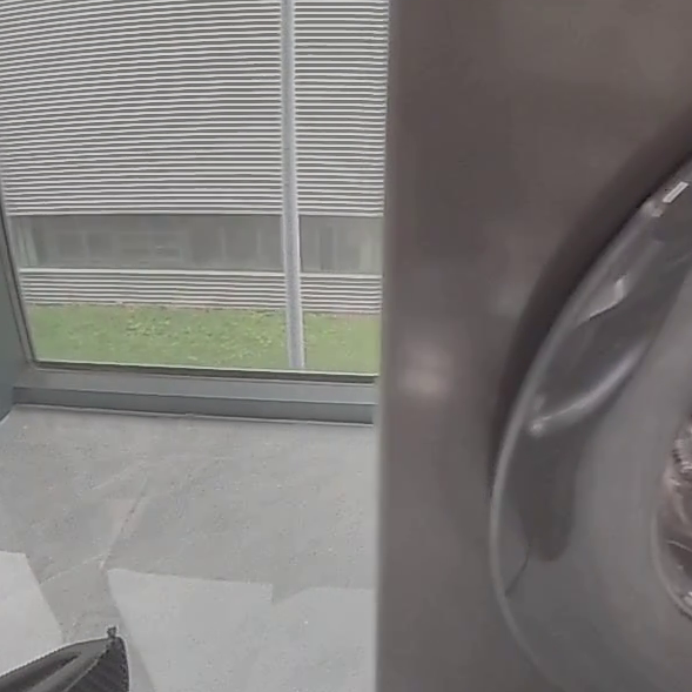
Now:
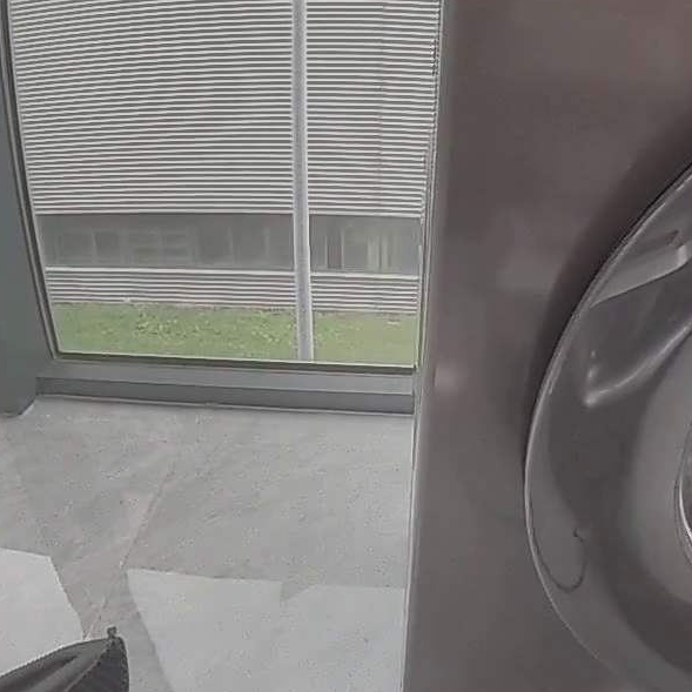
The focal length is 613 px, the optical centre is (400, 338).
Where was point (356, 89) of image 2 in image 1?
[344, 90]
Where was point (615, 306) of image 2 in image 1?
[598, 312]
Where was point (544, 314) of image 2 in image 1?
[520, 328]
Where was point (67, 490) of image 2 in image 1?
[44, 502]
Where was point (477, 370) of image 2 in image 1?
[457, 382]
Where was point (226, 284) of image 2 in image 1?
[208, 292]
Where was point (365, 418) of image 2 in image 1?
[346, 429]
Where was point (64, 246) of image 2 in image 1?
[55, 247]
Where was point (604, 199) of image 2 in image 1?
[585, 202]
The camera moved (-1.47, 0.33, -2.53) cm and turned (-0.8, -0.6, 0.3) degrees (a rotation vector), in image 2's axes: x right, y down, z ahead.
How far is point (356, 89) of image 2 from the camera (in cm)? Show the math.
In image 1: (344, 90)
Lens distortion: too large to triangulate
Estimated depth ≈ 96.2 cm
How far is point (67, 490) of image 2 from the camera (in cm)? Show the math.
In image 1: (44, 502)
Lens distortion: too large to triangulate
Estimated depth ≈ 91.6 cm
